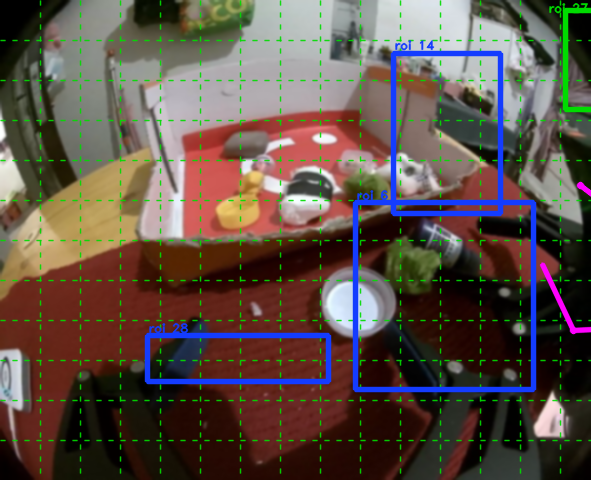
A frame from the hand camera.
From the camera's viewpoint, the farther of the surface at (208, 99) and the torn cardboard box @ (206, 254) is the surface at (208, 99).
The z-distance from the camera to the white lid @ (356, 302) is 4.7 inches.
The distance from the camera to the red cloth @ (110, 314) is 4.4 inches.
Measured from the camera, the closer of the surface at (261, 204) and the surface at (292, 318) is the surface at (292, 318).
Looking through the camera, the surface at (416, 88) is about 6.8 inches away.
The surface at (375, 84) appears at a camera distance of 8.9 inches.
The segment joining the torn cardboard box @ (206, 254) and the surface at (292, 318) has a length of 2.2 inches.
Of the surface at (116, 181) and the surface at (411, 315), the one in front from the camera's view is the surface at (411, 315).
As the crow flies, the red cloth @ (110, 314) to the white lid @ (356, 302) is 6.2 inches.
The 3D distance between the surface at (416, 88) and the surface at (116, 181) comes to 15.4 inches.
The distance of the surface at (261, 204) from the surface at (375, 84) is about 9.5 inches.
